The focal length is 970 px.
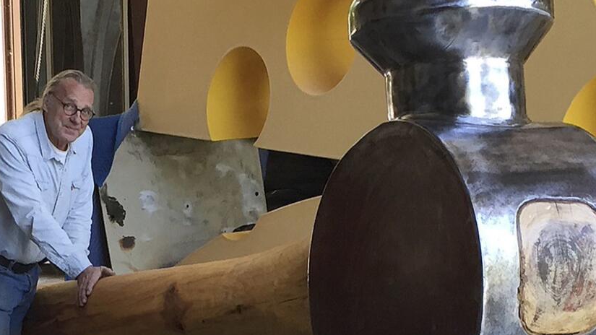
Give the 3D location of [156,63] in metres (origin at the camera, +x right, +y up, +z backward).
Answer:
(-0.59, 0.44, -4.04)

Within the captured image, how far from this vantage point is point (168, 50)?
3950mm

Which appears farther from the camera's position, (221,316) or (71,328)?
(71,328)

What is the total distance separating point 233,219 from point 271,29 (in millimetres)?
1537

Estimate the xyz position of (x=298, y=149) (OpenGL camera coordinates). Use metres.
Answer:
(0.00, 0.06, -3.13)

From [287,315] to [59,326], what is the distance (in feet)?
3.63

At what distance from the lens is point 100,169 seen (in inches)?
174

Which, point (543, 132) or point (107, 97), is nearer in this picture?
point (543, 132)

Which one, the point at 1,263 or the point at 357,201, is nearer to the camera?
the point at 357,201

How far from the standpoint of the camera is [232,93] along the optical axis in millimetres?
3733

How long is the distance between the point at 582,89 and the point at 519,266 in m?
1.53

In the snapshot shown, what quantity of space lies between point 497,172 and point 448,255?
0.26 ft

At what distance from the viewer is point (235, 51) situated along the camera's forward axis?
11.8 feet

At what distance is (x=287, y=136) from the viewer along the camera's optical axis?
3.19 metres

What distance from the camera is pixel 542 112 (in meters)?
2.27

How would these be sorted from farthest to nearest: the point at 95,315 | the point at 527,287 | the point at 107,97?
the point at 107,97
the point at 95,315
the point at 527,287

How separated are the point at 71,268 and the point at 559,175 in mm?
2193

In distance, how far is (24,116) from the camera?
117 inches

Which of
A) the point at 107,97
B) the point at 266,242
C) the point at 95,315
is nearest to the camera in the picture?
the point at 95,315

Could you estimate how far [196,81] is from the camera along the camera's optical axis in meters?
3.73

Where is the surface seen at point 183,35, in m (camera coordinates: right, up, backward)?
(-0.45, 0.53, -3.84)

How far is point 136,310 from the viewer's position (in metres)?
2.72

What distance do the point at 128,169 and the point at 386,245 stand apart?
12.4ft
